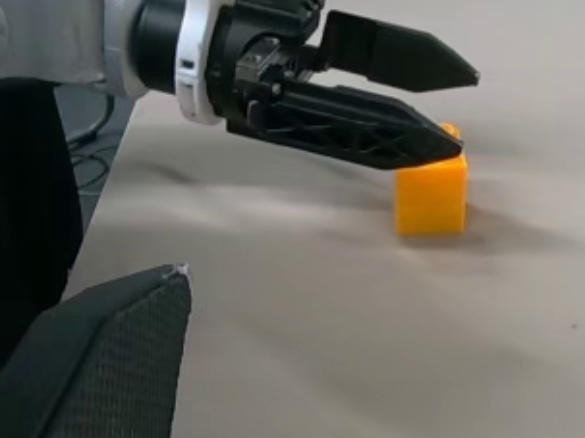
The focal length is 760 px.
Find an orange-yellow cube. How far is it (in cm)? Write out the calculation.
Location: (427, 190)
Endpoints: (396, 194), (466, 194)
Size in the image = 466 - 396 = 70 px
Real size ≈ 2.9 cm
Depth = focal length · real size / size in the image = 760 · 2.9 / 70 = 31.5 cm
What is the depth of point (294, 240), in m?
0.34
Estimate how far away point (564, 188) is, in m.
0.36
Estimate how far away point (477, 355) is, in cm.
28.5
